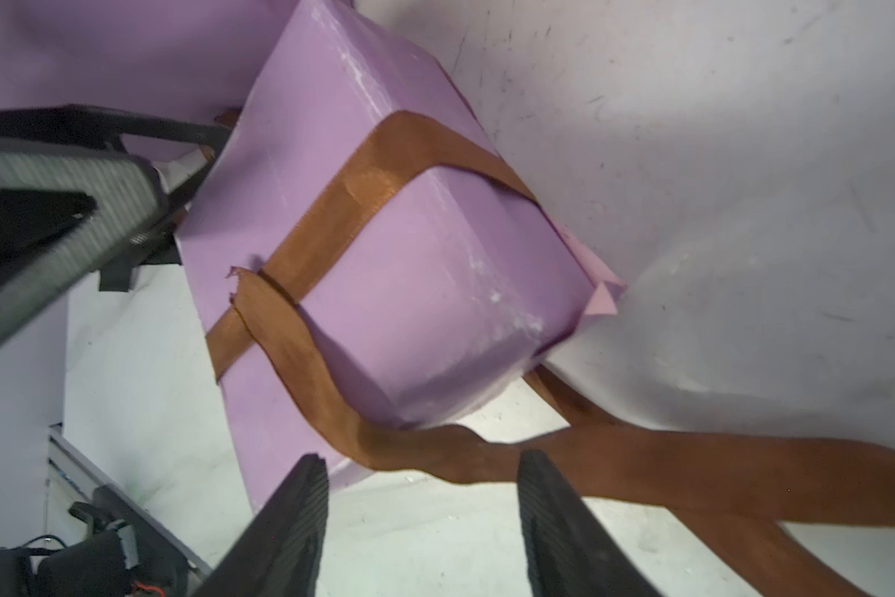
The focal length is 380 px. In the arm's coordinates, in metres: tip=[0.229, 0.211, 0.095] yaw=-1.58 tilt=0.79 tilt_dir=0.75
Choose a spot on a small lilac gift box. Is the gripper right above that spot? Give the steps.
Small lilac gift box: pixel (457, 286)
Where the gripper would land: (530, 397)
Offset right in the picture ≈ 0.009 m, ignoring height (the point only appears left of the landing spot because of the viewpoint)
Offset up in the picture ≈ 0.044 m
Picture right, in the arm's axes = (cos(yaw), sin(yaw)) = (cos(-1.58), sin(-1.58)) = (-0.009, -1.000)
Picture up, in the arm's axes = (-sin(yaw), cos(yaw)) = (1.000, -0.009)
Move = offset right × picture right + offset up × picture up = 0.009 × (-0.009, -1.000) + 0.044 × (1.000, -0.009) = (0.044, -0.009) m
Goal = tip + move = (0.229, 0.211) + (0.044, -0.009) = (0.273, 0.202) m
Length of the move = √(0.044² + (-0.009)²) = 0.045 m
Lined up (within 0.02 m)? 0.045 ≥ 0.02, so no
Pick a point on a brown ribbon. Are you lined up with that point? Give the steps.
Brown ribbon: pixel (734, 483)
Where the gripper would land: (530, 397)
Offset right in the picture ≈ 0.067 m
Offset up in the picture ≈ -0.012 m
Picture right, in the arm's axes = (cos(yaw), sin(yaw)) = (cos(-1.58), sin(-1.58)) = (-0.009, -1.000)
Picture up, in the arm's axes = (-sin(yaw), cos(yaw)) = (1.000, -0.009)
Move = offset right × picture right + offset up × picture up = 0.067 × (-0.009, -1.000) + (-0.012) × (1.000, -0.009) = (-0.013, -0.067) m
Goal = tip + move = (0.229, 0.211) + (-0.013, -0.067) = (0.216, 0.144) m
Length of the move = √((-0.013)² + (-0.067)²) = 0.068 m
Lined up (within 0.02 m)? 0.068 ≥ 0.02, so no
